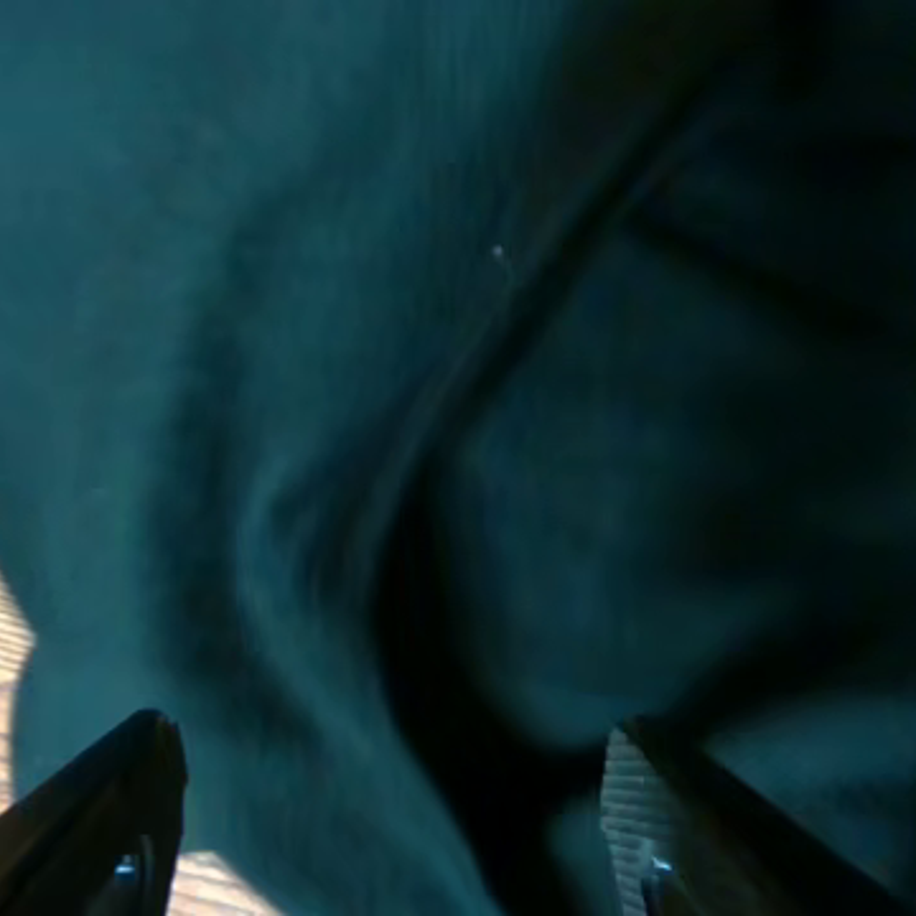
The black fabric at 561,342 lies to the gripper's right.
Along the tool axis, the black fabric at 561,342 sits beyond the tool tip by 7.1 cm.
